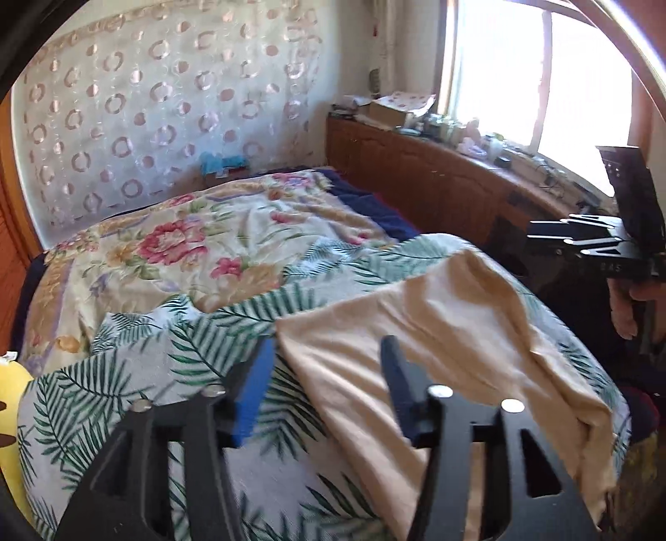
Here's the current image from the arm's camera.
- Is point <193, 182> further back in the scene than point <303, 229>? True or false?
- true
- For point <269, 185> and point <118, 287>, how much farther from the camera is the first, in centimeters?
- 53.0 cm
- Compare the depth of point <485, 217> and point <468, 312>. Which is farther?
- point <485, 217>
- Between point <303, 229> and point <269, 185>, how far is it, in centimeters?
- 39.8 cm
